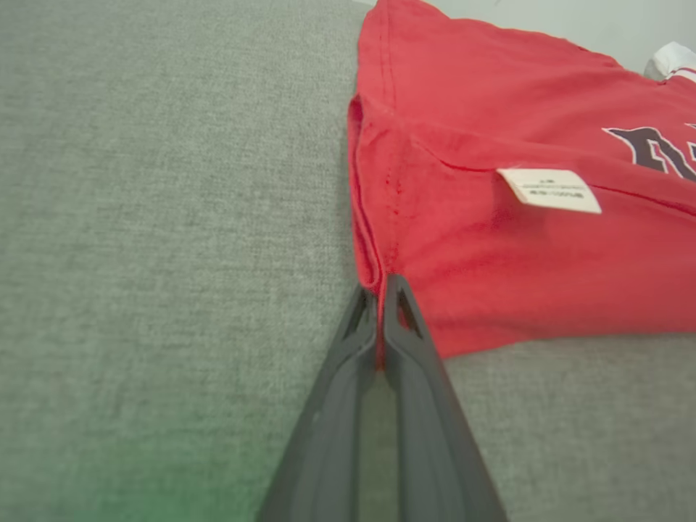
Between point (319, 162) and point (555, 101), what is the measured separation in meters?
0.158

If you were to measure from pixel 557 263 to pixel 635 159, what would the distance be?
0.103 meters

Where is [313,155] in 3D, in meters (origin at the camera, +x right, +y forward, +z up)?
(-0.013, 0.138, 0.040)

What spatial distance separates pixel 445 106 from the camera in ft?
0.573

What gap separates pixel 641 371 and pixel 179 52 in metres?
0.230

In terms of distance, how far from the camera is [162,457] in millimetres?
79

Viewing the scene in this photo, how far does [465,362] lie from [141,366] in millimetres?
87

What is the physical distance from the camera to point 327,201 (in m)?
0.125

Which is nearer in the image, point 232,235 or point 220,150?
point 232,235

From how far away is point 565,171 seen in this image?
0.143 metres

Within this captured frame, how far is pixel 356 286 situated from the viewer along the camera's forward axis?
108 millimetres

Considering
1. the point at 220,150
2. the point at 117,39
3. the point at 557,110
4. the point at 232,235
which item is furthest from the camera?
the point at 557,110

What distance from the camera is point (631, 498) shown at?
8.8 cm

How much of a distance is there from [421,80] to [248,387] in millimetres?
175

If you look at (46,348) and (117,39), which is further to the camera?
(117,39)

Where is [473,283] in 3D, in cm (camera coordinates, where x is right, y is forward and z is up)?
(4.2, 11.5, -0.8)

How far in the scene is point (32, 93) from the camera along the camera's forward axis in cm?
13.6

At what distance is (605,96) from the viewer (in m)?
0.213

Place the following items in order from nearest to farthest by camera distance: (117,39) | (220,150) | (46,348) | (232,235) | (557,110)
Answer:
(46,348), (232,235), (220,150), (117,39), (557,110)

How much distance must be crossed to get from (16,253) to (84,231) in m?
0.017

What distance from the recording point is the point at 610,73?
0.753ft

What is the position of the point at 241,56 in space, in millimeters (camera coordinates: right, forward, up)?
(-51, 174, 98)

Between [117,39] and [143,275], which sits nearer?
[143,275]
